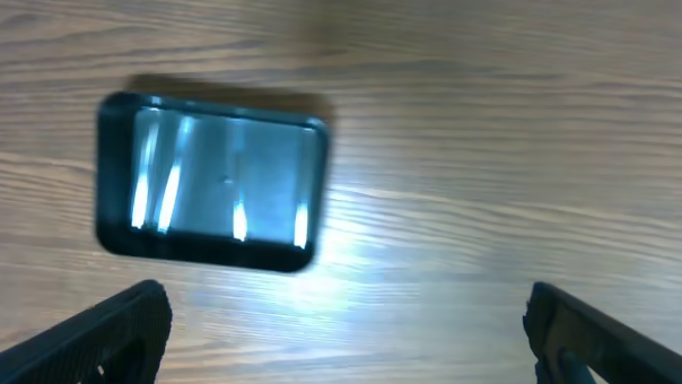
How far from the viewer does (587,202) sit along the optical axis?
1.150 feet

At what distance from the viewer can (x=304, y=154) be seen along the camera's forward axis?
333mm

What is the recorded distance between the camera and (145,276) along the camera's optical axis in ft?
1.139

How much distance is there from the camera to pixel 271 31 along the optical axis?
31.9cm

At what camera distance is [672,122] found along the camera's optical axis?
13.44 inches

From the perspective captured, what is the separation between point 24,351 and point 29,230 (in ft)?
1.174

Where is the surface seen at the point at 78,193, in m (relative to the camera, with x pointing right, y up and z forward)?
(-0.236, -0.002, 0.334)

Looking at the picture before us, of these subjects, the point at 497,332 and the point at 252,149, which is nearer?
the point at 252,149

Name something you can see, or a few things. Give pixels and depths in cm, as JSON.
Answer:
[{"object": "black tray", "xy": [108, 188], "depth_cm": 31.2}]

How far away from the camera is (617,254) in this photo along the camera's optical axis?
0.359m

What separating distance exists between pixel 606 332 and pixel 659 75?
384 mm

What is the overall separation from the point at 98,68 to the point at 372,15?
241mm

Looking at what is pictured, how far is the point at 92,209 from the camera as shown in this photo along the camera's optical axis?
33.6 cm

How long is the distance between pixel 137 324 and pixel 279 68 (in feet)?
0.902

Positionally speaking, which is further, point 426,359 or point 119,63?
point 426,359

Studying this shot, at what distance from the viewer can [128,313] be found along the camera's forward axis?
84 millimetres

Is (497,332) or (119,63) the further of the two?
(497,332)

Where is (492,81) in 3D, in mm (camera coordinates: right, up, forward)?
(138, 100, 331)
